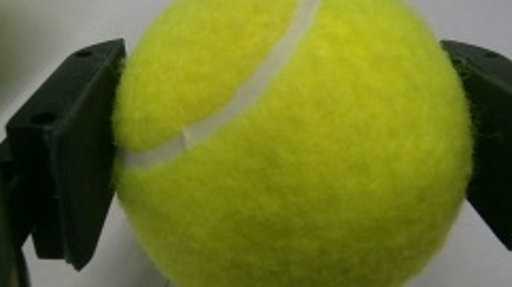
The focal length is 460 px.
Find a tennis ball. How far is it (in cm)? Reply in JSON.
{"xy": [292, 115], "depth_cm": 7.1}
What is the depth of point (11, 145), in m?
0.07
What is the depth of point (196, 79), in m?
0.08
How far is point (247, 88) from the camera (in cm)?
7.3
